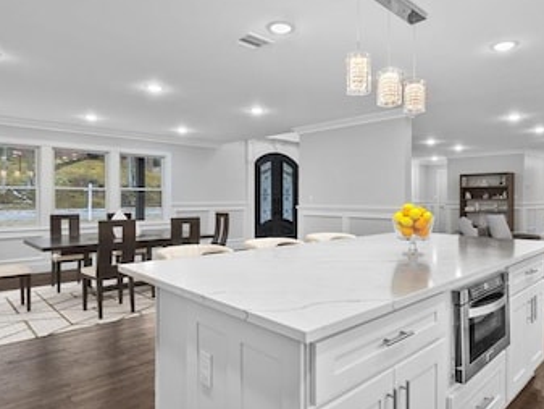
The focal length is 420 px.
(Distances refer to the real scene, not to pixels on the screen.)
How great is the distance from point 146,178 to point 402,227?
655 centimetres

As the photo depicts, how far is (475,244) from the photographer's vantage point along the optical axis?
2950 millimetres

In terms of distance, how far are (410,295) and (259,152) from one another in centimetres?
841

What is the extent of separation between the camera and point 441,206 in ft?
42.3

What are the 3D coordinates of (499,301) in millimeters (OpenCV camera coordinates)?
(1201, 506, 2109)

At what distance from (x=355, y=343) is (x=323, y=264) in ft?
2.88

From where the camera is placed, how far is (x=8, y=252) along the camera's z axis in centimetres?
665

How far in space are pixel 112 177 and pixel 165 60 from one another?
4.40 m

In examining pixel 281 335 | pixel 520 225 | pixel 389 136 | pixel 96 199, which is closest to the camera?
pixel 281 335

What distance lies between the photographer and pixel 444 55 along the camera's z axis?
11.2 feet

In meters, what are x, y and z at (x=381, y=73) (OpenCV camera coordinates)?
(0.70, -0.83, 2.56)

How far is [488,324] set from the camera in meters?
2.01

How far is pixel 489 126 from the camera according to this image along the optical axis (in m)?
7.06

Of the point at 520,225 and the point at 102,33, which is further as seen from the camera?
the point at 520,225

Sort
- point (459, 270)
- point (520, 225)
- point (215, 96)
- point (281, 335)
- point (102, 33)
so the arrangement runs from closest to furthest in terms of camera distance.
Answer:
point (281, 335), point (459, 270), point (102, 33), point (215, 96), point (520, 225)

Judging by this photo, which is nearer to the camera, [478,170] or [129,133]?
[129,133]

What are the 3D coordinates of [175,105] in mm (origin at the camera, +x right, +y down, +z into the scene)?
(-1252, -1311, 5577)

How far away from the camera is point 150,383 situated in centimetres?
288

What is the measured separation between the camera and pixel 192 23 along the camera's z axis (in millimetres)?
2894

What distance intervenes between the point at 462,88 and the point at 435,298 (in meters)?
3.53

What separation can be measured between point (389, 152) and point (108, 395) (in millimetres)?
4715

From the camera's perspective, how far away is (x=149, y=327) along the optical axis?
403 centimetres
